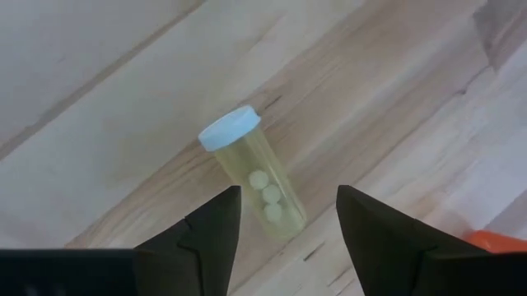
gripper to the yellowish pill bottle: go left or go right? I'd say left.
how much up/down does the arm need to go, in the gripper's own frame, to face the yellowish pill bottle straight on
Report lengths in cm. 2.2 centimeters up in the wrist view.
